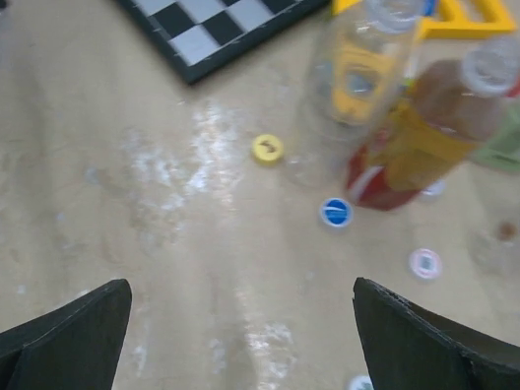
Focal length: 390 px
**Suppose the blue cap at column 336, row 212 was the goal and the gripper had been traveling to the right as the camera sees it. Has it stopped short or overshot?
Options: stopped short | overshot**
stopped short

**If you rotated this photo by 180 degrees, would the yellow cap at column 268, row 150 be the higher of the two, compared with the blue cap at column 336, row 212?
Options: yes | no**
no

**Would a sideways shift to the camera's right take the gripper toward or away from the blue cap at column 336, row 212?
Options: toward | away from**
toward

